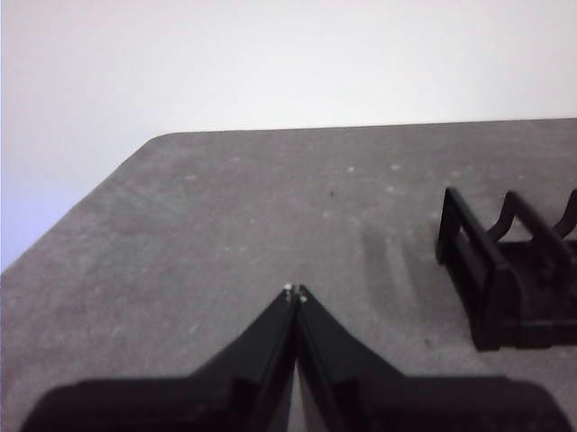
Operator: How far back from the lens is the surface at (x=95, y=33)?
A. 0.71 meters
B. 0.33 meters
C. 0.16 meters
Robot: A
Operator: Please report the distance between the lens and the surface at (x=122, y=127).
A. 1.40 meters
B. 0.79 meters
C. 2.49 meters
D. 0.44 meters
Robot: B
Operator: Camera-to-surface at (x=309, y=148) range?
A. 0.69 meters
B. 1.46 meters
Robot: A
